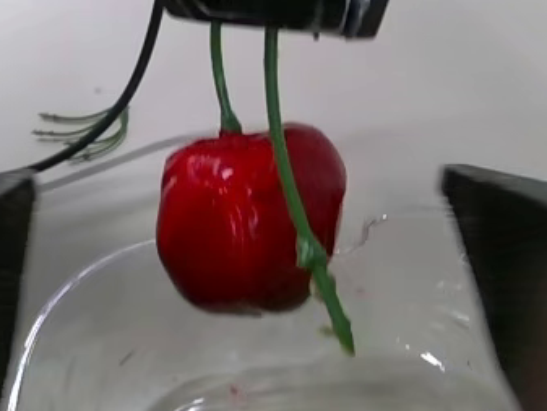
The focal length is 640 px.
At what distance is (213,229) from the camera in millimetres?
88

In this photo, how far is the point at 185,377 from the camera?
0.243 meters

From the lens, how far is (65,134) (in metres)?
0.329

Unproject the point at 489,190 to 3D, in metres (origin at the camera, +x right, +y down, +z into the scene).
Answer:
(0.029, -0.002, 0.093)

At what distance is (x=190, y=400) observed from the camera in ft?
0.785

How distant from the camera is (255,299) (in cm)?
9.0

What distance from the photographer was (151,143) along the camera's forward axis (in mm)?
319

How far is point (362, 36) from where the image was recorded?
0.066 metres

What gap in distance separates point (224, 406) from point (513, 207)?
174mm

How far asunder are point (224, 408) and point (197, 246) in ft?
0.532

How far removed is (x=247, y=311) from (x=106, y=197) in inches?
8.75

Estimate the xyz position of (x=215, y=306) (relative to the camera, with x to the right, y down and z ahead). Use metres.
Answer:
(-0.009, 0.014, 0.094)

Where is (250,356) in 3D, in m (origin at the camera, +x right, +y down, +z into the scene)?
(-0.009, 0.056, 0.246)

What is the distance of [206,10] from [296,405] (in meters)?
0.184

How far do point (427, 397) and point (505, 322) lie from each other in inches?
6.05

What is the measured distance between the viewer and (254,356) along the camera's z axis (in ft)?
0.808

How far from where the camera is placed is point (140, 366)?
24.8 centimetres
